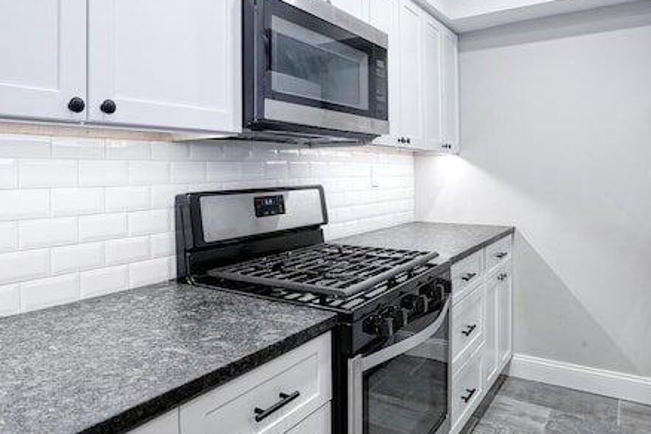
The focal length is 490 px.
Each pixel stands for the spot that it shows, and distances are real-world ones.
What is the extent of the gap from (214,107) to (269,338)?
27.3 inches

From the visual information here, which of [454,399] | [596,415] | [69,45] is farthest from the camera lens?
[596,415]

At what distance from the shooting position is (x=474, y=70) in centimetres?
325

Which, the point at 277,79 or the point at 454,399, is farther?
the point at 454,399

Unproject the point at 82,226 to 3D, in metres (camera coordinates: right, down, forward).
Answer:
(-0.70, 0.03, 1.41)

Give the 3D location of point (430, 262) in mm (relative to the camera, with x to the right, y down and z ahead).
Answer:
(402, 170, 1914)

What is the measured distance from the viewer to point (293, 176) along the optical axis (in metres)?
2.22

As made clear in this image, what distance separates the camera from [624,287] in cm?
290

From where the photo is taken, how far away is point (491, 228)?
3.05 meters

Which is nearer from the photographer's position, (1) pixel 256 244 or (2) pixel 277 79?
(2) pixel 277 79

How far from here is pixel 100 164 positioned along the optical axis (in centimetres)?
145

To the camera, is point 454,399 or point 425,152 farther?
point 425,152

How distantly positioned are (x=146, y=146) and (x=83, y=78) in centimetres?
50

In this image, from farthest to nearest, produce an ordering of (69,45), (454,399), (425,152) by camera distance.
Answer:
(425,152) > (454,399) > (69,45)

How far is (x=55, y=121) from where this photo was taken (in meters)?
1.05

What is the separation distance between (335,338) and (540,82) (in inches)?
97.3

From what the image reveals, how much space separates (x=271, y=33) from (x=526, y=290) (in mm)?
2454

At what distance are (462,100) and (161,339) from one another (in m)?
2.77

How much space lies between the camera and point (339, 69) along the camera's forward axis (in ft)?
6.00

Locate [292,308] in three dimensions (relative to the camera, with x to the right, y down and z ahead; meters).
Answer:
(-0.09, 0.24, 1.33)

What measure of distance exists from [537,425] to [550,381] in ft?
1.89

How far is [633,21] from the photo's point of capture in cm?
275

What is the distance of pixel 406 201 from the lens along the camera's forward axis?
3.35 m
